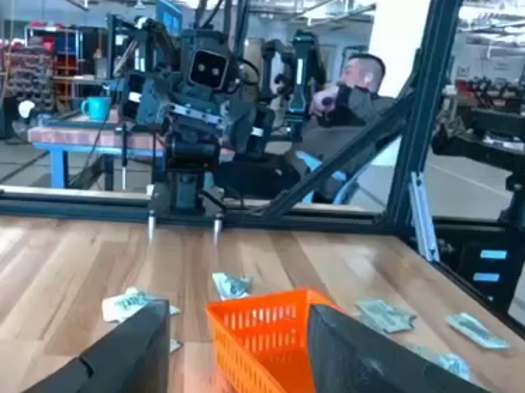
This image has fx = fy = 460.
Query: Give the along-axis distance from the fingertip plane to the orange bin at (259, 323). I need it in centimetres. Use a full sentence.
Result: The approach depth from the fingertips to the orange bin at (259, 323) is about 27.5 centimetres.
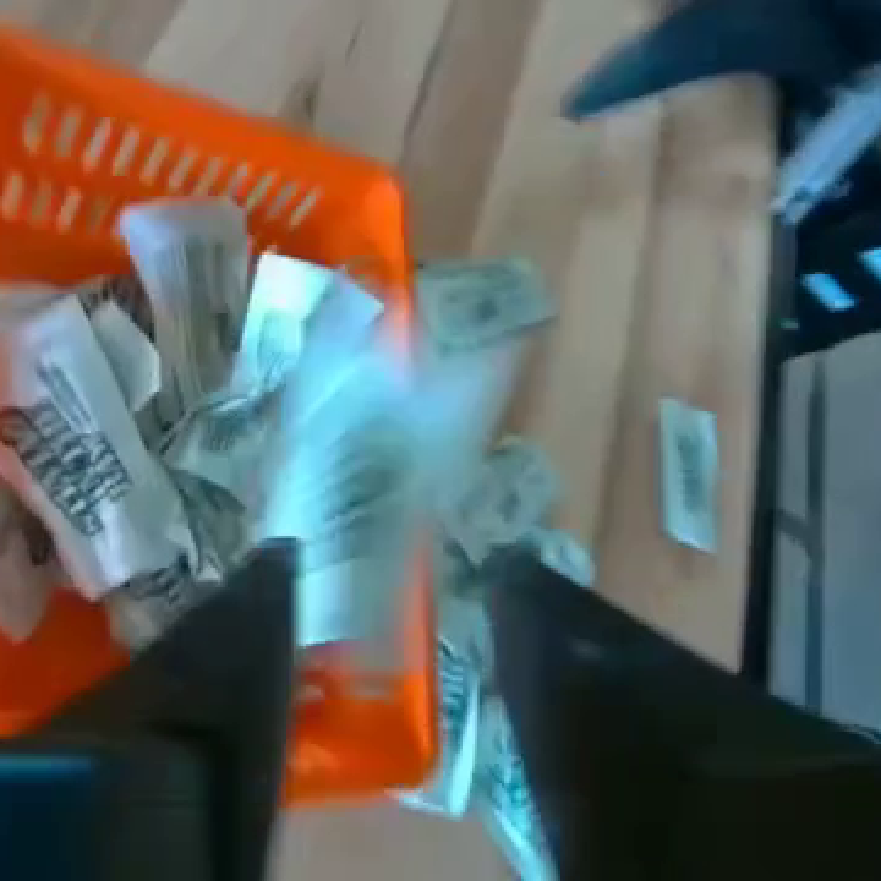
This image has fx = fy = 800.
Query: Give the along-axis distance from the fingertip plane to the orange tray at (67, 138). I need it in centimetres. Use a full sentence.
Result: The approach depth from the fingertips to the orange tray at (67, 138) is about 10.0 centimetres.
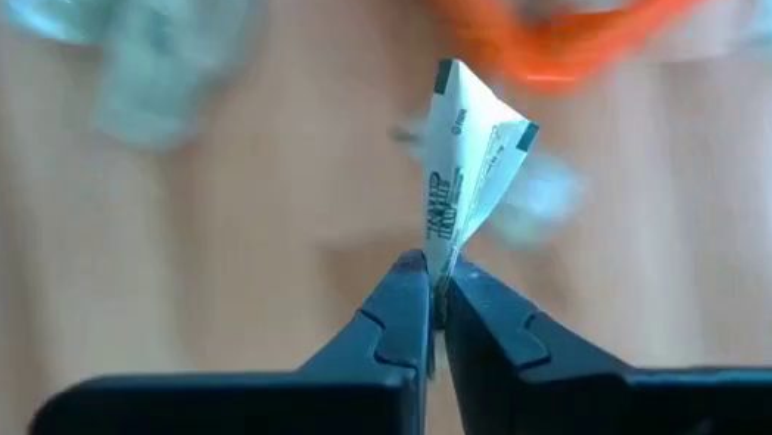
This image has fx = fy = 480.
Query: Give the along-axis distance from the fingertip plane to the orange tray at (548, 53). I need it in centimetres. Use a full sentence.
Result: The approach depth from the fingertips to the orange tray at (548, 53) is about 4.9 centimetres.
